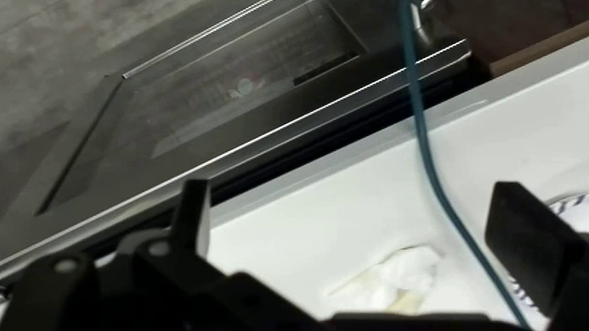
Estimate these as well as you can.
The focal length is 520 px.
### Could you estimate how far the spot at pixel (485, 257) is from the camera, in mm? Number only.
501

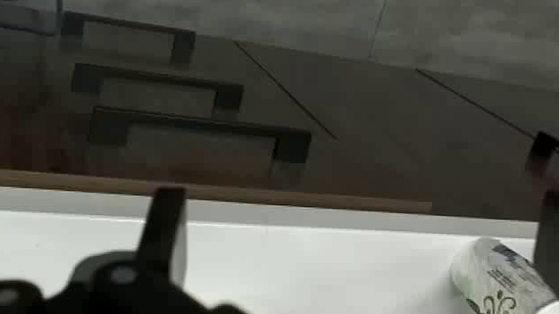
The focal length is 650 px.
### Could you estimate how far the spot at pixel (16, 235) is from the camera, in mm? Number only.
480

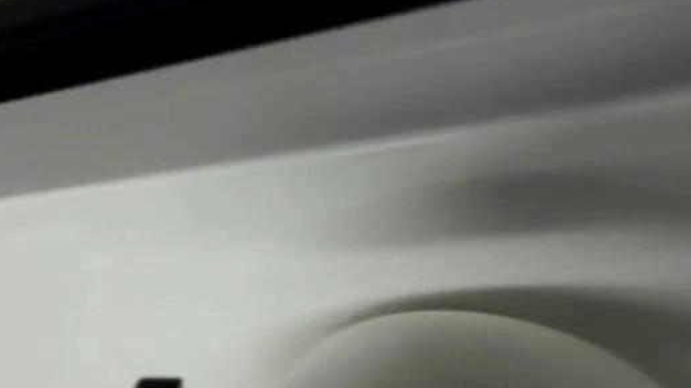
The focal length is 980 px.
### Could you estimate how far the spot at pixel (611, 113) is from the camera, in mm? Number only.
187

